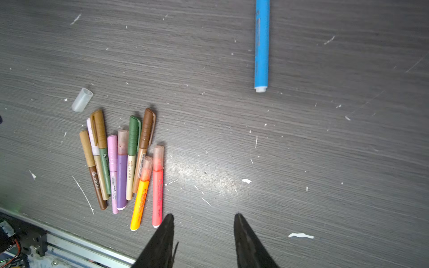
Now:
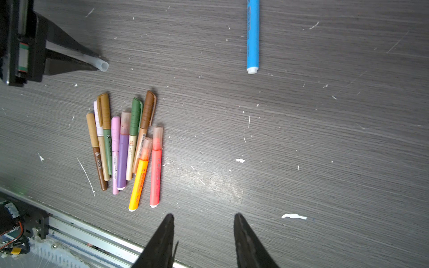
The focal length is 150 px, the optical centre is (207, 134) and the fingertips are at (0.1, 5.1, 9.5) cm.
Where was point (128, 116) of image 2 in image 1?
[126, 135]
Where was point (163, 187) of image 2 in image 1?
[166, 206]
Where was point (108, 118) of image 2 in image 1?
[103, 136]
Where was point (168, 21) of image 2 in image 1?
[166, 31]
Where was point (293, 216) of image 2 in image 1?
[300, 235]
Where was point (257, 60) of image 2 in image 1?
[266, 78]
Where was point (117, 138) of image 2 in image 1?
[115, 158]
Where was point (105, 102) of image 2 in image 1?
[99, 120]
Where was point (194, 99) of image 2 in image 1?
[197, 118]
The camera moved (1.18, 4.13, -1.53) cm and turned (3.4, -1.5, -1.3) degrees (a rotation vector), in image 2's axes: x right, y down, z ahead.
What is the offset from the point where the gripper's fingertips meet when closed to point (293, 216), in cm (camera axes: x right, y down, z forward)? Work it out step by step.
In image 1: (300, 235)
Lens distortion: small
With the camera's turn undone = (300, 235) rotated by (-3.4, 1.5, 1.3) degrees = (307, 253)
Parallax in y = 253 − 216 = 37 px
Pixels from centre = 253 − 134 = 119 px
Depth = (focal length × move down − pixels from centre × move ahead) / parallax = (150 × 4.13 − 119 × (-1.53)) / 37 = (619.5 − (-182.07)) / 37 = 801.57 / 37 = 21.7 cm
Right of the camera ≈ 12.5 cm
Down from the camera ≈ 11.0 cm
Offset = (right, down, depth) − fingertips = (12.5, 11.0, 21.7) − (0.1, 5.1, 9.5) = (12.4, 5.9, 12.2) cm
Would closing now pinch that exact spot? no
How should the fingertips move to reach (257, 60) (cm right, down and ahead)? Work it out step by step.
In image 1: (266, 78)
Lens distortion: small
With the camera's turn undone = (266, 78) rotated by (-3.4, 1.5, 1.3) degrees = (271, 89)
Parallax in y = 89 − 60 = 29 px
Pixels from centre = 89 − 134 = -45 px
Depth = (focal length × move down − pixels from centre × move ahead) / parallax = (150 × 4.13 − (-45) × (-1.53)) / 29 = (619.5 − 68.85) / 29 = 550.65 / 29 = 19.0 cm
Right of the camera ≈ 6.3 cm
Down from the camera ≈ -8.8 cm
Offset = (right, down, depth) − fingertips = (6.3, -8.8, 19.0) − (0.1, 5.1, 9.5) = (6.2, -13.9, 9.5) cm
Would closing now pinch that exact spot? no
